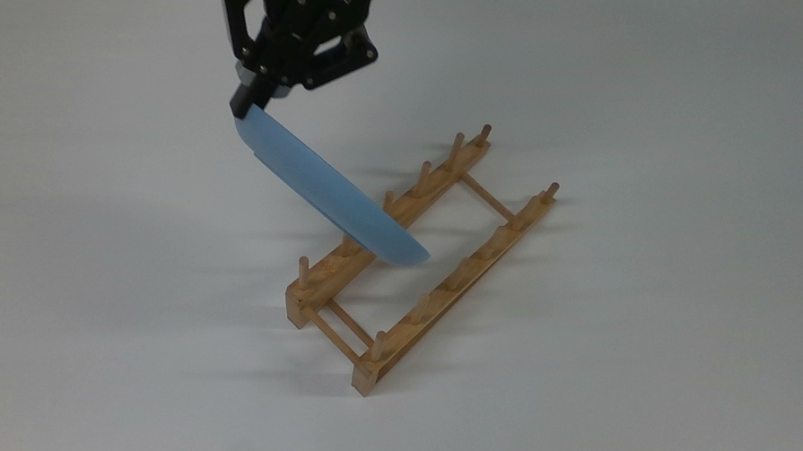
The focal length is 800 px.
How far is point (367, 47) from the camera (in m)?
0.567
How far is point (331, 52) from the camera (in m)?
0.575
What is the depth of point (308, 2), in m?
0.528
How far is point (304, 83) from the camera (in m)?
0.569
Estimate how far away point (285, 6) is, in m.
0.528
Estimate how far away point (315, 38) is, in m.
0.546
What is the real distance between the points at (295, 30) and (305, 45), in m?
0.012
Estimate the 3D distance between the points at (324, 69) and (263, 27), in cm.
5.2
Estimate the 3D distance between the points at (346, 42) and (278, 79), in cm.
5.5
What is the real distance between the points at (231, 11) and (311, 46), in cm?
6.0
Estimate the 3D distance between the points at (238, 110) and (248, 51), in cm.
4.8
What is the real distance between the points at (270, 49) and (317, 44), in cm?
3.2
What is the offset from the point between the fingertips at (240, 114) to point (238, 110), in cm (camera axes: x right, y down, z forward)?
0.0, -0.2, -1.2
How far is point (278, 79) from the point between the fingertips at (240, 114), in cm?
4.3
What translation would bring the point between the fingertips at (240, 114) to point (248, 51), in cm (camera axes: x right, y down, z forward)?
1.1, -3.9, -4.0
